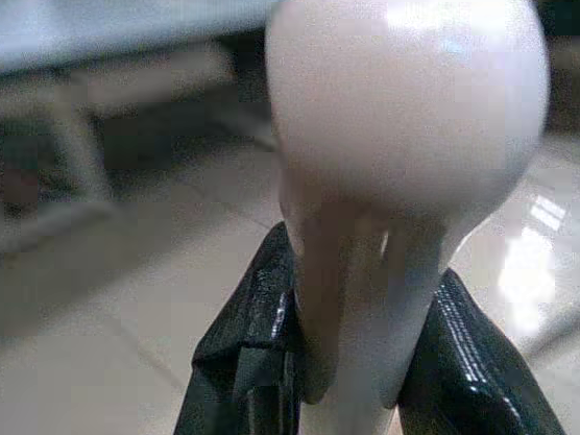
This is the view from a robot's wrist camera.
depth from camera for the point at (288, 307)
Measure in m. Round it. The point at (288, 307) sits about 0.07 m away.
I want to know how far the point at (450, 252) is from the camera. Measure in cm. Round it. The camera is 6 cm from the point at (450, 252).
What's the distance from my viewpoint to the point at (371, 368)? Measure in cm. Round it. It's about 6 cm away.
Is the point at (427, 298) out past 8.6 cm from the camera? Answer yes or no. No
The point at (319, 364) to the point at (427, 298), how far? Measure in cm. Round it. Close to 2 cm.
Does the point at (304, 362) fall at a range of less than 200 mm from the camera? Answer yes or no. Yes
